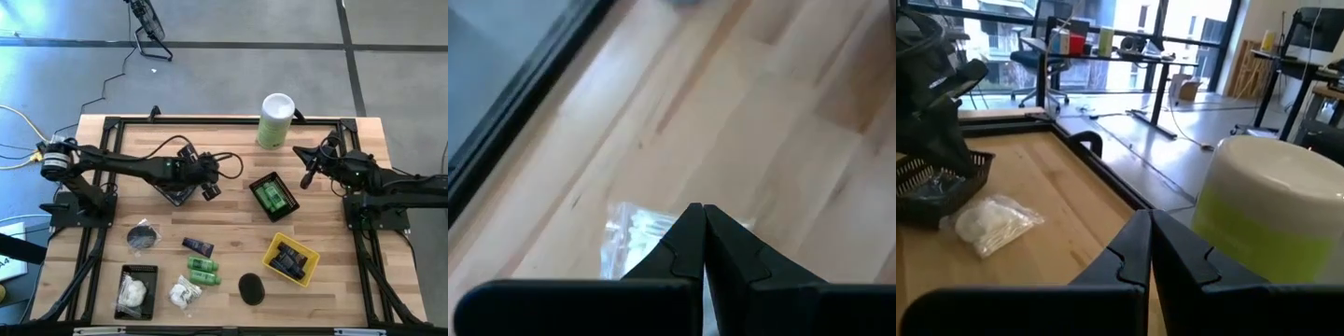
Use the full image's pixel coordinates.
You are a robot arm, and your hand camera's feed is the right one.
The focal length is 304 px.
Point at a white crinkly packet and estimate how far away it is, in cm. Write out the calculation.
Pixel: (993, 222)
Edge pixels: (963, 240), (1020, 205)
Span in pixels = √((1020 − 963)² + (240 − 205)²) = 67 px
Physical span ≈ 9.6 cm
Depth = focal length × physical span ÷ span in pixels = 304 × 9.6 ÷ 67 = 43.6 cm
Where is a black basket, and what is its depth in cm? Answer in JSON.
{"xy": [910, 186], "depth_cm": 44.4}
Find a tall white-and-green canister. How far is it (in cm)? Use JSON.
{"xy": [1279, 210], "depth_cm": 19.2}
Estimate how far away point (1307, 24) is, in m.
2.608
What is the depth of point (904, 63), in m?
0.245
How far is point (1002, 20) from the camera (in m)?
3.184
